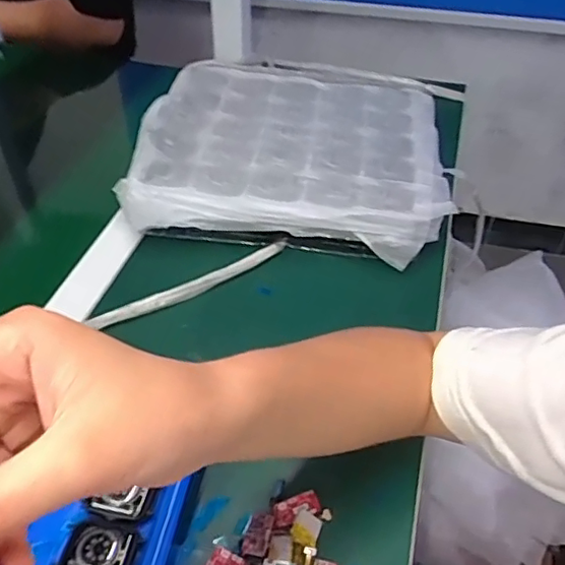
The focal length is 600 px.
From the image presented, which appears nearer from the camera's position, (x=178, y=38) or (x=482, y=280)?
(x=482, y=280)

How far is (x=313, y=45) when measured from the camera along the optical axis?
3.634 feet

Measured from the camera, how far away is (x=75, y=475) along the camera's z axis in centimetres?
18.4

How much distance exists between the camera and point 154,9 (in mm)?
1119

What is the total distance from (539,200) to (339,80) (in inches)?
30.31

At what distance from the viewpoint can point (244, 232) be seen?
547 millimetres

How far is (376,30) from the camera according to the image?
1060 millimetres

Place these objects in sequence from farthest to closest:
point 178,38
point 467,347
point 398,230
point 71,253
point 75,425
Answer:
point 178,38 → point 71,253 → point 398,230 → point 467,347 → point 75,425

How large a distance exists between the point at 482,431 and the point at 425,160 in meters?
0.315

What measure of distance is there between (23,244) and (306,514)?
0.790 meters

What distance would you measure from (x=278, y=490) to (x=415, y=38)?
89.6cm

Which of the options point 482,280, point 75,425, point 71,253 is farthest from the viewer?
point 71,253

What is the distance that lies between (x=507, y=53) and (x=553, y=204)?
1.317ft

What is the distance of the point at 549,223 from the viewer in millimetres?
1318

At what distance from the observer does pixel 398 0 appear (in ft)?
3.292

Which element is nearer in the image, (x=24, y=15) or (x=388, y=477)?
(x=388, y=477)

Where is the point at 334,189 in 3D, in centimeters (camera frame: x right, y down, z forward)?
(4.8, -8.5, 54.4)

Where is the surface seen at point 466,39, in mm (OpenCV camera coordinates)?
(311, -411, 1010)

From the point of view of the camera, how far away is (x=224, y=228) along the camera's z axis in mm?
539

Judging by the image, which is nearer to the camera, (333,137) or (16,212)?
(333,137)

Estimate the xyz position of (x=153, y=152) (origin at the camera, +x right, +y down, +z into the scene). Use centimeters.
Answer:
(-12.2, -12.3, 56.9)

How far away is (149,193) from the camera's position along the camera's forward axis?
541 millimetres

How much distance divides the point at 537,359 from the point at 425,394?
0.071m
